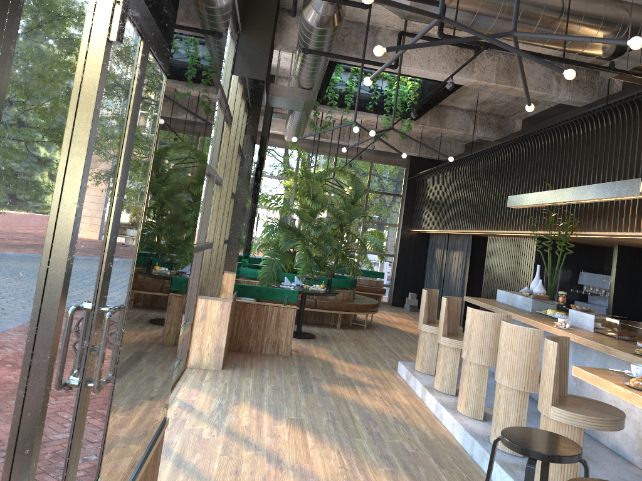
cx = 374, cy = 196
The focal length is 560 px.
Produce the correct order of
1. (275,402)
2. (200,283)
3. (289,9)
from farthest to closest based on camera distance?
(289,9) > (200,283) > (275,402)

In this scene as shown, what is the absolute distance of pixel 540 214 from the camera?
7.81 m

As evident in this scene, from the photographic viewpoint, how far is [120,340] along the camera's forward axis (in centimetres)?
134

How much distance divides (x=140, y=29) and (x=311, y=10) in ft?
12.6

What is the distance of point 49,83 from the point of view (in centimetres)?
134

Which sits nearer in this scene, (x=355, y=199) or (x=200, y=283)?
(x=200, y=283)

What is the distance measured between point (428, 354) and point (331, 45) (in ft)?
12.1

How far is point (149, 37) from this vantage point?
139 cm

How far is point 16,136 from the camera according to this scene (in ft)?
4.34

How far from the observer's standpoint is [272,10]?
6.43 m

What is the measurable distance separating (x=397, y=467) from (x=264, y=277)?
6.16 metres

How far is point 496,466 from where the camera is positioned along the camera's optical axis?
4016mm

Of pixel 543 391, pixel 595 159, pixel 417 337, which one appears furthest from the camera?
pixel 417 337

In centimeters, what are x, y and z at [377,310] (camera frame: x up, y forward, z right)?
(-219, 1058, 6)

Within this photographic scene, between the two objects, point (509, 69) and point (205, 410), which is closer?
point (205, 410)

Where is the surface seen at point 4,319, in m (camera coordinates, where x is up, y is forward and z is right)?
(-0.29, 1.30, -0.86)

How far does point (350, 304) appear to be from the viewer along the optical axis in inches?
390

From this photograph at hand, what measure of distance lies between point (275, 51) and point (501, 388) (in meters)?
6.52

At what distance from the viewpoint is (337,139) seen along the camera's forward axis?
1394 centimetres

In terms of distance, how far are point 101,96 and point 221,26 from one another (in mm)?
947

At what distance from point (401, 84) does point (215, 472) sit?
7.78m

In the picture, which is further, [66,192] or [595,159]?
[595,159]

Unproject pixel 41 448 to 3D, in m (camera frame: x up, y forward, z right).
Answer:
(-0.59, 1.29, -0.77)
